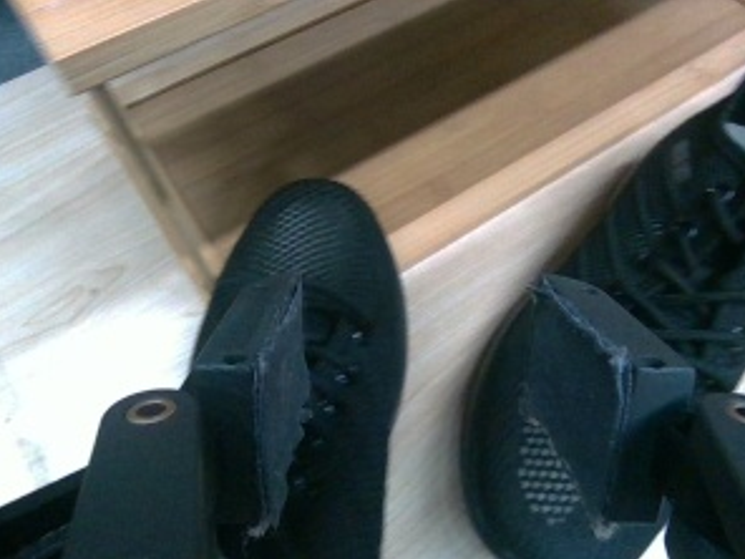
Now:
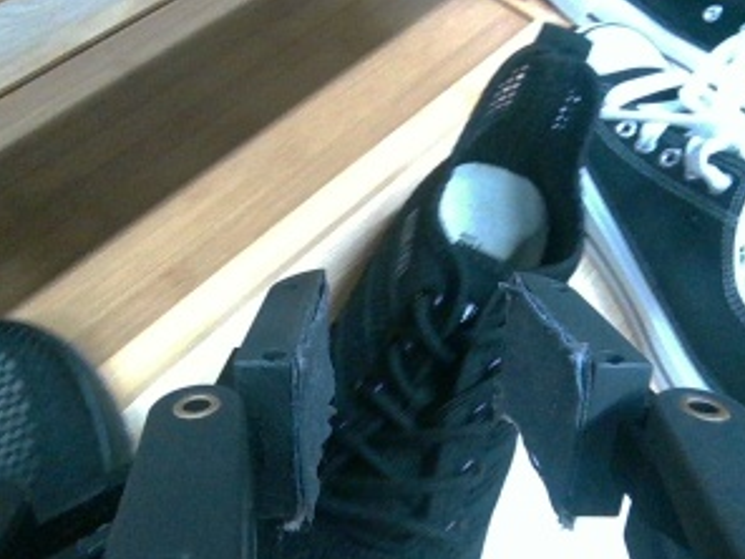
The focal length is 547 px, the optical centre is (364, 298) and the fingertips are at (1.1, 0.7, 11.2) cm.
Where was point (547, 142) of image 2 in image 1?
out of view
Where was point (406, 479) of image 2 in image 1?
[682, 330]
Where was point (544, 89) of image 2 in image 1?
out of view
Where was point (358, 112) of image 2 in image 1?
[595, 77]
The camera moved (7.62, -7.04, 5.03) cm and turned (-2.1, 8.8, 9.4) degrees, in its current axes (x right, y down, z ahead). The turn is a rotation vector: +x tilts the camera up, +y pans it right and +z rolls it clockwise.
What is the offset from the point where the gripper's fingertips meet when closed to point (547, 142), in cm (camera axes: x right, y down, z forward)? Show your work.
Same point in image 1: out of view, so can't triangulate
Depth ≈ 20.9 cm
Right of the camera = (x - centre x) * depth / focal length = (547 - 364) * 20.9 / 547 = 7.0 cm
Down from the camera = (y - centre y) * depth / focal length = (142 - 298) * 20.9 / 547 = -6.0 cm
From the fingertips = (right, down, depth) - fingertips = (7.0, -6.0, 20.9) - (1.1, 0.7, 11.2) = (5.9, -6.7, 9.7) cm
Between the fingers? no
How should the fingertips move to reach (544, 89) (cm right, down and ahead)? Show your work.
Same point in image 1: out of view, so can't triangulate
Depth ≈ 20.4 cm
Right of the camera = (x - centre x) * depth / focal length = (544 - 364) * 20.4 / 547 = 6.7 cm
Down from the camera = (y - centre y) * depth / focal length = (89 - 298) * 20.4 / 547 = -7.8 cm
From the fingertips = (right, down, depth) - fingertips = (6.7, -7.8, 20.4) - (1.1, 0.7, 11.2) = (5.6, -8.5, 9.2) cm
Between the fingers? no
